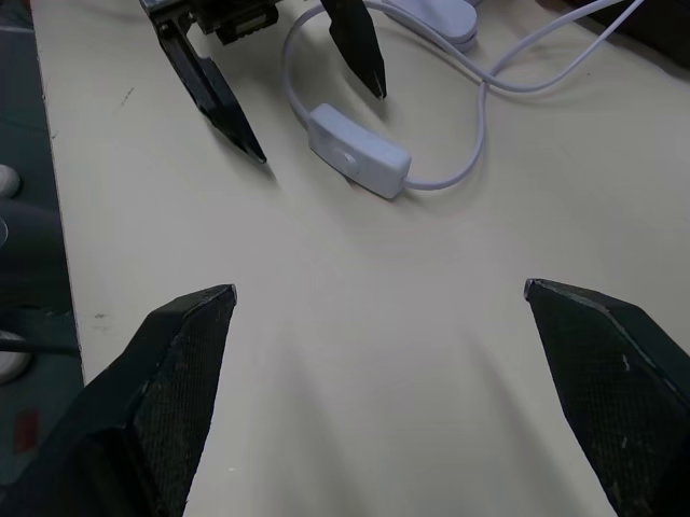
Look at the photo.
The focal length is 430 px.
- How much more remote from the camera is pixel <374, 497> than pixel <554, 361>? Round it. Reply in plain English.
- Something like 7 cm.
- What's the distance to pixel <163, 46> from the camera position? Round it. Reply in plain English.
- 21 cm from the camera.
- Pixel <374, 497> from pixel <329, 65>, distance? Round it. Reply in plain English.
- I get 23 cm.
- Pixel <480, 375> closer than pixel <469, 81>?
- Yes
- Depth of pixel <94, 23> from the viewer? Round it. Reply in plain English.
- I'd say 27 cm.
